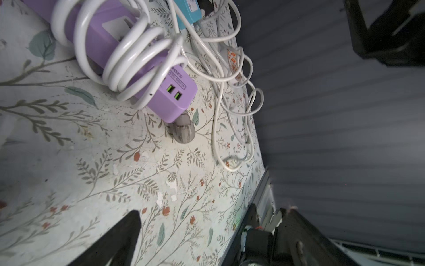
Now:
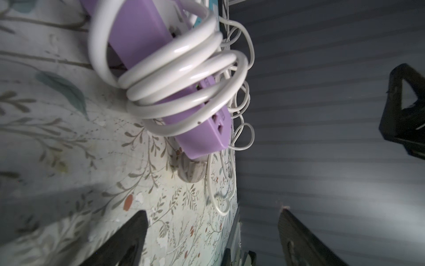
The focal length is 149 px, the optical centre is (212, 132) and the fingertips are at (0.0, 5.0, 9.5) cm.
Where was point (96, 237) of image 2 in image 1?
[119, 173]
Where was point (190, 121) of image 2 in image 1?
[145, 95]
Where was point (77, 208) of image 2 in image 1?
[103, 156]
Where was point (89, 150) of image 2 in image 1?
[103, 126]
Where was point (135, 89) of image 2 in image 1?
[110, 84]
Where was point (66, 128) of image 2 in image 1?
[87, 115]
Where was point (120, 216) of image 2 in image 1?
[132, 164]
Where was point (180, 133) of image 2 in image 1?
[144, 105]
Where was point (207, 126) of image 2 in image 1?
[162, 96]
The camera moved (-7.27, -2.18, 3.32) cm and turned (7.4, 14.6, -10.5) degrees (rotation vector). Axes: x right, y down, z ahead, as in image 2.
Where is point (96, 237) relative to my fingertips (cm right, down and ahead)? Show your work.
In image 1: (119, 173)
Lens distortion: small
Without the rotation = (119, 173) rotated by (-7.4, -14.6, 10.5) degrees = (38, 180)
Parallax in x = 38 - 96 = -58 px
Pixels from centre = 38 - 212 = -174 px
Depth = (focal length · move right - pixels from centre · move ahead) / parallax = (149 · (-7.27) - (-174) · 3.32) / (-58) = (-1083.23 - (-577.68)) / (-58) = -505.55 / (-58) = 8.7 cm
Right of the camera ≈ -6.8 cm
Down from the camera ≈ 5.7 cm
Offset = (right, down, depth) - fingertips = (-6.8, 5.7, 8.7) - (0.0, 5.0, 9.5) = (-6.8, 0.7, -0.8) cm
Between the fingers? no
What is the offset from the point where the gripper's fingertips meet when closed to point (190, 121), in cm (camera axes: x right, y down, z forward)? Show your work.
In image 1: (145, 95)
Lens distortion: small
Without the rotation = (145, 95) rotated by (-7.4, -14.6, 10.5) degrees = (103, 94)
Parallax in x = 103 - 190 = -87 px
Pixels from centre = 103 - 212 = -109 px
Depth = (focal length · move right - pixels from centre · move ahead) / parallax = (149 · (-7.27) - (-109) · 3.32) / (-87) = (-1083.23 - (-361.88)) / (-87) = -721.35 / (-87) = 8.3 cm
Right of the camera = (x - centre x) · depth / focal length = (190 - 212) · 8.3 / 149 = -1.2 cm
Down from the camera = (y - centre y) · depth / focal length = (121 - 132) · 8.3 / 149 = -0.6 cm
Offset = (right, down, depth) - fingertips = (-1.2, -0.6, 8.3) - (0.0, 5.0, 9.5) = (-1.2, -5.6, -1.2) cm
Between the fingers? no
